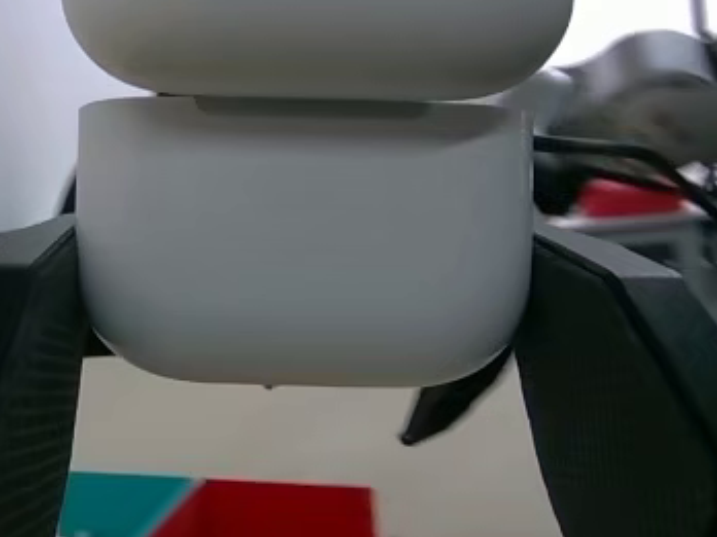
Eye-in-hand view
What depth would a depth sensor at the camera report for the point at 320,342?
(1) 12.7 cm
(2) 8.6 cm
2

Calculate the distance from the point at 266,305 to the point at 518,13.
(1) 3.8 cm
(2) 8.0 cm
1

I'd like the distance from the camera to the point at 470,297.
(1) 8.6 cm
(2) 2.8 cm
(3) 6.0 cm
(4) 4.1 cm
1

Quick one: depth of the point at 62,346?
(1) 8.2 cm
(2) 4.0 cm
1

